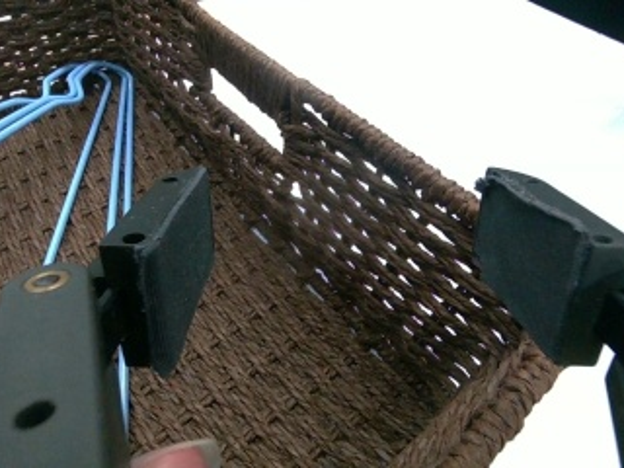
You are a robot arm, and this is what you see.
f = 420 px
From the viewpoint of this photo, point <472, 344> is 0.17 m away.
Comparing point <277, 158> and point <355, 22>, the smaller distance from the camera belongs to point <277, 158>.
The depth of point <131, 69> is 0.35 m.
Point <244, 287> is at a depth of 0.25 m.
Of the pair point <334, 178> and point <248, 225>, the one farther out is point <248, 225>.
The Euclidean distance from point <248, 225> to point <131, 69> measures 0.19 m.
